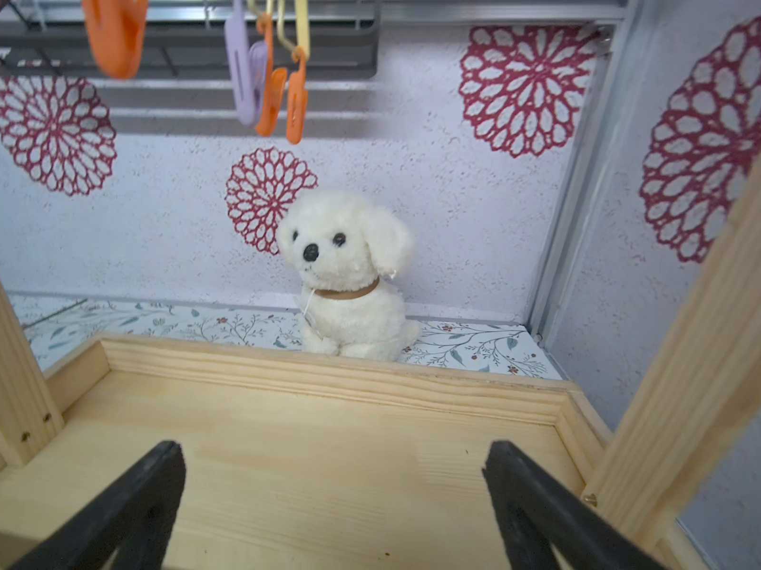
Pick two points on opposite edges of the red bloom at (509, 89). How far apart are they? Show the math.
Real size ≈ 16.9 cm
Edge pixels: (459, 87), (584, 93)
Apparent size = √((584 − 459)² + (93 − 87)²) = 125 px
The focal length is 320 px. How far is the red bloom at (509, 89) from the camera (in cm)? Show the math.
Depth = focal length × real size ÷ apparent size = 320 × 16.9 ÷ 125 = 43.3 cm
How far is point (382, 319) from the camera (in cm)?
38.8
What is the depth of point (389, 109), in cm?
47.4
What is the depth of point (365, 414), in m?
0.358
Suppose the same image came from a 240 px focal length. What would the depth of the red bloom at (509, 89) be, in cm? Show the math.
Depth = focal length × real size ÷ apparent size = 240 × 16.9 ÷ 125 = 32.4 cm
